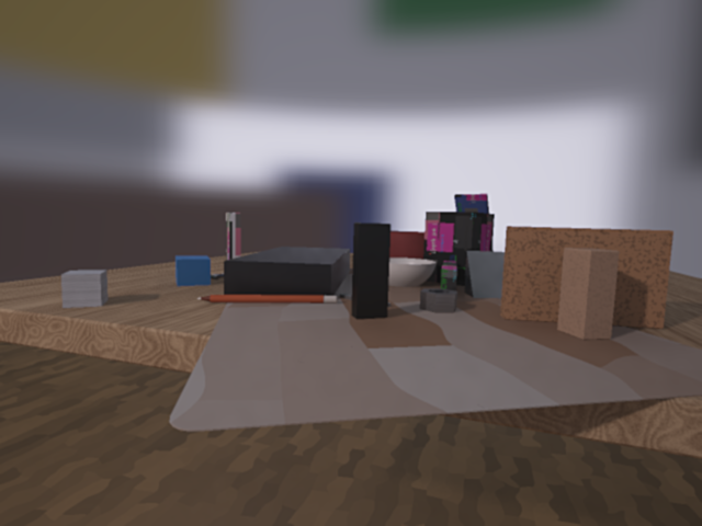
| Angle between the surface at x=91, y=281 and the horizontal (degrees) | 90 degrees |
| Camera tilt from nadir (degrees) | 84 degrees |
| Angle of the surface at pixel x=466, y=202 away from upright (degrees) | 26 degrees |
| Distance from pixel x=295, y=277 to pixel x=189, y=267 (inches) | 6 inches |
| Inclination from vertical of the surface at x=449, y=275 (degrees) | 1 degree |
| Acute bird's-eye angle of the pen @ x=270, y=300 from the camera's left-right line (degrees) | 6 degrees |
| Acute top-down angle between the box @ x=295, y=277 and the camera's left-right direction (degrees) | 86 degrees |
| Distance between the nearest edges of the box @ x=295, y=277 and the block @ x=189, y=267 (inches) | 2 inches |
